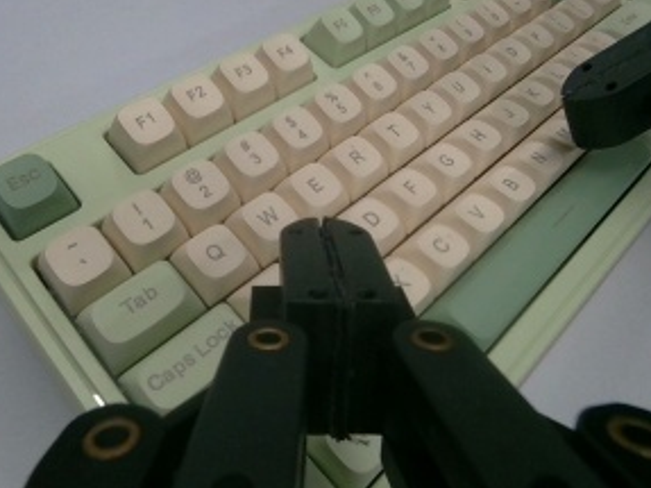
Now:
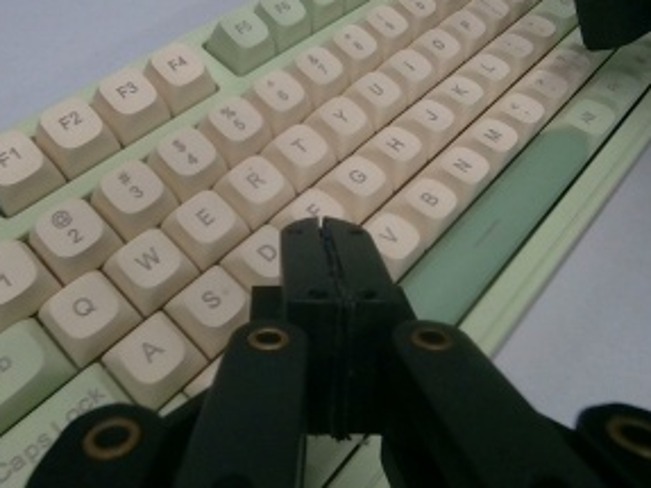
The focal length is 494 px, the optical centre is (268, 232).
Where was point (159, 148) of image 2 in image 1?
[273, 122]
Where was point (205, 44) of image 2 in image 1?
[303, 37]
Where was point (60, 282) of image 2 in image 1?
[188, 231]
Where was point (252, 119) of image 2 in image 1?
[352, 104]
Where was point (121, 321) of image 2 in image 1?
[245, 268]
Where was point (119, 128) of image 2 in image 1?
[235, 104]
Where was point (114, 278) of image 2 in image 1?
[236, 231]
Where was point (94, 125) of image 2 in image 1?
[216, 99]
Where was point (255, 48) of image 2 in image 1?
[350, 44]
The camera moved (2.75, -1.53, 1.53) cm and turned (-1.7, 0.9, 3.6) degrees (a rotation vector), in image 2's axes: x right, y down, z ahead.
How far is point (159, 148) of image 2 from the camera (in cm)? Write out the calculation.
Match in image 1: (273, 122)
Lens distortion: small
Without the rotation = (273, 122) rotated by (1.7, -0.9, -3.6) degrees = (258, 107)
Shift in x = 258 − 159 = 99 px
Pixels from centre = 258 − 268 = -10 px
Depth = (focal length × move right − pixels from centre × move ahead) ÷ shift = (494 × 2.75 − (-10) × 1.53) ÷ 99 = (1358.5 − (-15.3)) ÷ 99 = 1373.8 ÷ 99 = 13.9 cm
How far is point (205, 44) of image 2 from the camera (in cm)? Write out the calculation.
Match in image 1: (303, 37)
Lens distortion: small
Without the rotation = (303, 37) rotated by (1.7, -0.9, -3.6) degrees = (283, 18)
Shift in x = 283 − 205 = 78 px
Pixels from centre = 283 − 268 = 15 px
Depth = (focal length × move right − pixels from centre × move ahead) ÷ shift = (494 × 2.75 − 15 × 1.53) ÷ 78 = (1358.5 − 22.95) ÷ 78 = 1335.55 ÷ 78 = 17.1 cm
